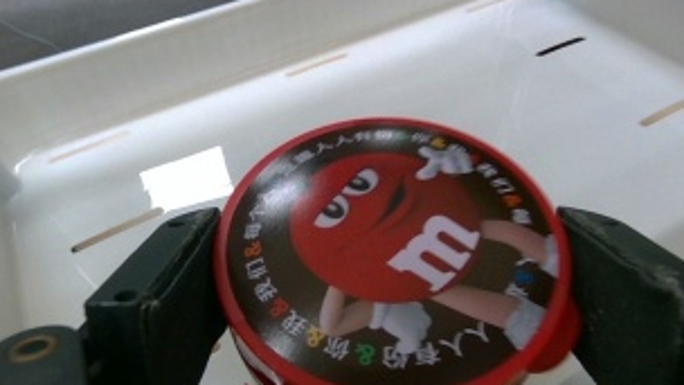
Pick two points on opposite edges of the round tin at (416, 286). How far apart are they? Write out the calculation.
Physical span ≈ 5.7 cm
Opposite edges: (235, 335), (566, 247)
Span in the image = √((566 − 235)² + (335 − 247)²) = 342 px
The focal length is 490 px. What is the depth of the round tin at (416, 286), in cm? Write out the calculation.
Depth = focal length × physical span / span in the image = 490 × 5.7 / 342 = 8.2 cm
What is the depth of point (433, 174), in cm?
9.4
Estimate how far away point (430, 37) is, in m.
0.28
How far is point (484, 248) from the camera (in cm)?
8.4
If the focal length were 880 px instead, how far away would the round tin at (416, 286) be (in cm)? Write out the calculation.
Depth = focal length × physical span / span in the image = 880 × 5.7 / 342 = 14.7 cm
